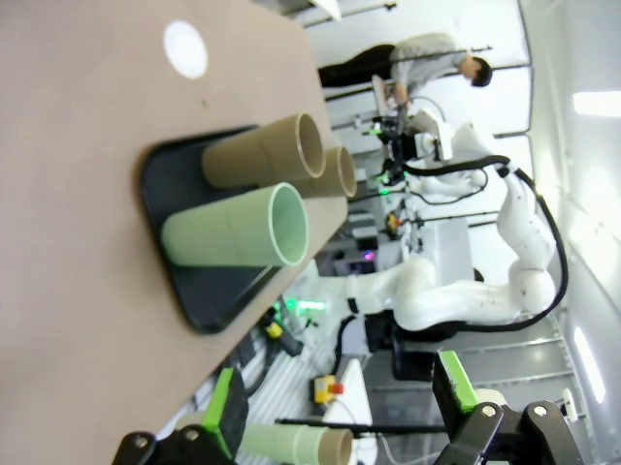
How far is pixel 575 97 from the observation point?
9.060 ft

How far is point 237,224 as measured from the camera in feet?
1.12

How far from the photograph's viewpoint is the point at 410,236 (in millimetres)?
2689

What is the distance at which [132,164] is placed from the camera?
0.37 meters

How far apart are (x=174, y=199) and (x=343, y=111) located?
112.11 inches

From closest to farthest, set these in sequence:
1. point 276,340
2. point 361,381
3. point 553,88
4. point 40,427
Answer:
point 40,427 → point 276,340 → point 361,381 → point 553,88

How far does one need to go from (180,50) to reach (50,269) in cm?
35.8

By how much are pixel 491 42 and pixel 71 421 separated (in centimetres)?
394.8

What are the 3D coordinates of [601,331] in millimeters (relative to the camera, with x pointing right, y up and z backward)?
(2794, -898, -2492)

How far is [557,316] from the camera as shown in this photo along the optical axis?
3.50 meters

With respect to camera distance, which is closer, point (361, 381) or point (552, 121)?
point (361, 381)

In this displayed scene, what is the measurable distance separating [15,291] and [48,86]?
20.0 cm

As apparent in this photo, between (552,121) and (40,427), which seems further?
(552,121)

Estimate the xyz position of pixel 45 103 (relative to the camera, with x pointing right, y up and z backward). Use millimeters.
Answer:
(-261, 133, -257)

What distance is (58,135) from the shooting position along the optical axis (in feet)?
0.90

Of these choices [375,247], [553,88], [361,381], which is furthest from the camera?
[553,88]

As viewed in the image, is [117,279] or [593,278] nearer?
[117,279]

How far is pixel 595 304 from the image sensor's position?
2.68 metres

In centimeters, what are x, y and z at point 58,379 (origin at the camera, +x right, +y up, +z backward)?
(-23.6, -13.2, -25.2)

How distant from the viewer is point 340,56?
10.453 feet

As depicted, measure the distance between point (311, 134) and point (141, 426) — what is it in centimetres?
42.6

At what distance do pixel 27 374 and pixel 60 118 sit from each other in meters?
0.25

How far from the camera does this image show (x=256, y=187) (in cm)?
59.5
